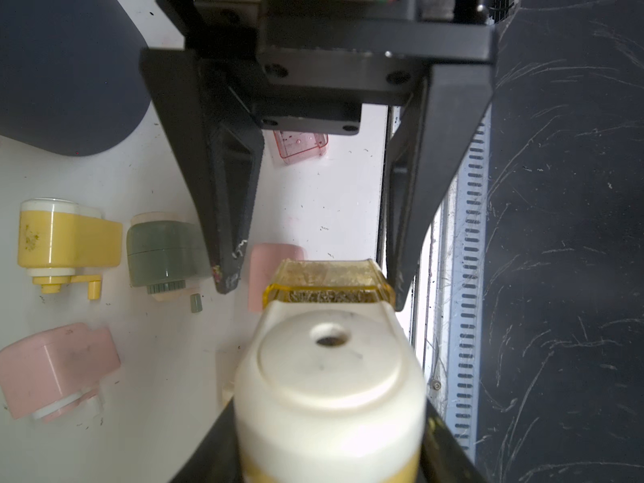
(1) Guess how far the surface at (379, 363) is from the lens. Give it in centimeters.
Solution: 6.2 cm.
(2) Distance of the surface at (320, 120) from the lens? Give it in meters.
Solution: 0.124 m.
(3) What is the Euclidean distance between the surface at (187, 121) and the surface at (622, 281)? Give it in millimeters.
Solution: 485 mm.
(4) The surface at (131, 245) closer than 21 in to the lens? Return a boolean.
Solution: True
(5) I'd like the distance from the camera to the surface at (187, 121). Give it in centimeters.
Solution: 9.1 cm.
